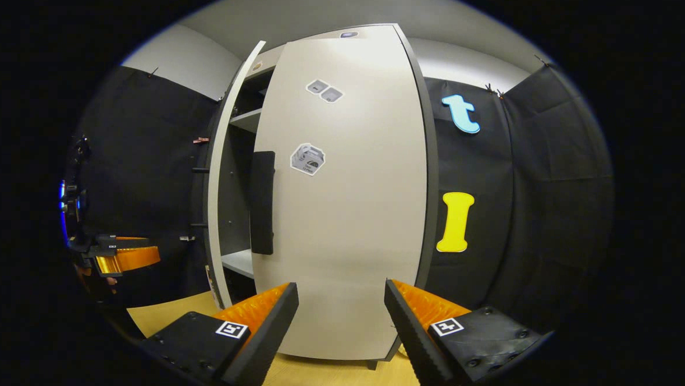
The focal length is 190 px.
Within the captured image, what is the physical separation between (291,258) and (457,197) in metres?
0.76

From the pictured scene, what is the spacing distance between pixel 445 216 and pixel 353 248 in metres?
0.66

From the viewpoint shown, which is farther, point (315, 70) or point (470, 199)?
point (470, 199)

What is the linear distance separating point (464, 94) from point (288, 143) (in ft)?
3.40

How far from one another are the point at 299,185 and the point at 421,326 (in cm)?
25.1

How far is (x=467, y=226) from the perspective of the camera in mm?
705

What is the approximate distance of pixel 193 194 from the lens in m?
0.98

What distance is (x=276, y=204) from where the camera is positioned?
28.0cm

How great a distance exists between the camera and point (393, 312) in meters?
0.10

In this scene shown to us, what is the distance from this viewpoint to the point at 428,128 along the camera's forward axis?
0.781ft

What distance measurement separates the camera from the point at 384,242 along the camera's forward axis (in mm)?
249

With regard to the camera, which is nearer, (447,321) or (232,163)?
(447,321)

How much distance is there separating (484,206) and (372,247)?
76.0cm

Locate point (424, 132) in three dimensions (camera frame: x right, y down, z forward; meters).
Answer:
(0.121, -0.102, 0.243)

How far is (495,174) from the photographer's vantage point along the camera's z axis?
2.212ft

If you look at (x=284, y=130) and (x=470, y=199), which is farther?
(x=470, y=199)

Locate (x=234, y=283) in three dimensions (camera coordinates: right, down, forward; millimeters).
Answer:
(-328, 308, 430)

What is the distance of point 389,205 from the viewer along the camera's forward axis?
24.9 centimetres

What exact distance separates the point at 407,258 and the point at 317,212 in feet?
0.50

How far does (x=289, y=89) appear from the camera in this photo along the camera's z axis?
29.0cm

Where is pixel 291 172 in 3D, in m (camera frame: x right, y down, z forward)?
(-0.079, -0.037, 0.278)

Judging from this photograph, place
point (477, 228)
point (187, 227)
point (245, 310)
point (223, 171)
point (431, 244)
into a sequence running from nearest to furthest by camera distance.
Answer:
point (245, 310) < point (431, 244) < point (223, 171) < point (477, 228) < point (187, 227)

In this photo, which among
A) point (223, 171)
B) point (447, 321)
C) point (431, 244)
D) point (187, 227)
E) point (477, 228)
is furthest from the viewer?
point (187, 227)
